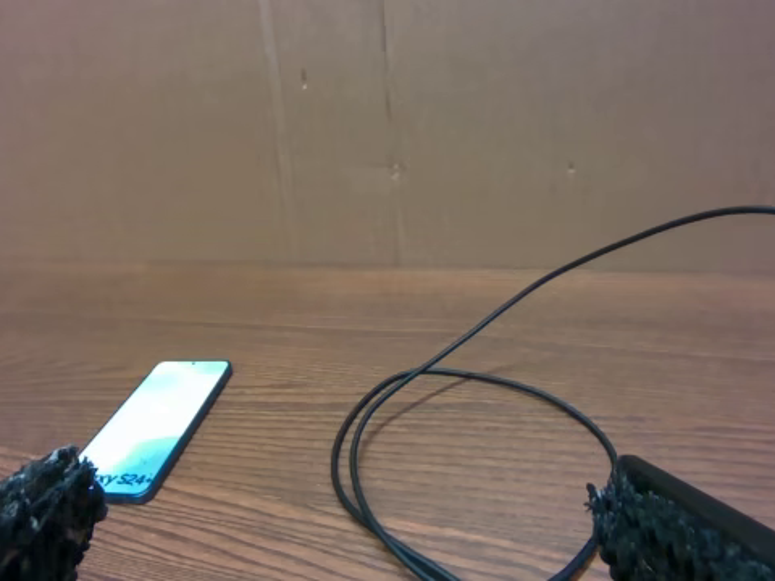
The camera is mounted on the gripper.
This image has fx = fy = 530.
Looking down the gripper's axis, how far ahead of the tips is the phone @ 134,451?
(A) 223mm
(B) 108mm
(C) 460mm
A
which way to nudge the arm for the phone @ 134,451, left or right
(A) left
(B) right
A
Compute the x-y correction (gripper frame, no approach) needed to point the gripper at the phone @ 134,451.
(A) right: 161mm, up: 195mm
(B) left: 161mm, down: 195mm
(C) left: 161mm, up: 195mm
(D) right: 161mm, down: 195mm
B
